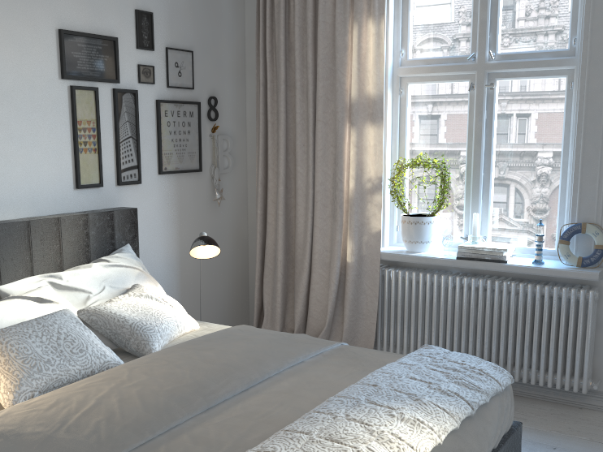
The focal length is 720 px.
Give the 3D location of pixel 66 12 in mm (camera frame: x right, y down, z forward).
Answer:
(-1130, -1024, 3520)

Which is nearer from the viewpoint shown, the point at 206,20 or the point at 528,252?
the point at 528,252

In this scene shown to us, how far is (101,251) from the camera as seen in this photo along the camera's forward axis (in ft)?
11.7

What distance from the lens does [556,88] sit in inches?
151

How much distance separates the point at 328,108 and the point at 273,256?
95 centimetres

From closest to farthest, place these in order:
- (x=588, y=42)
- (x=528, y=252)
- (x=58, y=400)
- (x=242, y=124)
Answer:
1. (x=58, y=400)
2. (x=588, y=42)
3. (x=528, y=252)
4. (x=242, y=124)

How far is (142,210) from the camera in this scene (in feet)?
13.2

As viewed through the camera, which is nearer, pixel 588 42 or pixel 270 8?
pixel 588 42

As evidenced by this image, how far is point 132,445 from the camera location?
78.6 inches

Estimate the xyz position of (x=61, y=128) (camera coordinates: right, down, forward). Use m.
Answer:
(-1.17, -0.47, 3.53)

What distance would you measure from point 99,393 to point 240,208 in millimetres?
2600

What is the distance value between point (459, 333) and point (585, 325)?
662 millimetres

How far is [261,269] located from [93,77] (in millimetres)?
1530

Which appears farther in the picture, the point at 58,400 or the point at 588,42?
the point at 588,42

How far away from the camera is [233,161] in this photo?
4.66m

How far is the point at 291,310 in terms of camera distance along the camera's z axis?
14.6 ft

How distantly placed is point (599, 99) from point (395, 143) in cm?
116

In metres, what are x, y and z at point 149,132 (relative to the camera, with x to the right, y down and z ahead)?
(-0.85, -0.52, 4.04)

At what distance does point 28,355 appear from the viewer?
96.5 inches

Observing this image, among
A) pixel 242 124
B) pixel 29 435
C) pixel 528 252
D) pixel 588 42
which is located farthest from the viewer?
pixel 242 124

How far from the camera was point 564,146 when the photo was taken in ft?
12.6

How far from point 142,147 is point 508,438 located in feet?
8.08

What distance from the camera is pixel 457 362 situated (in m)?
2.62
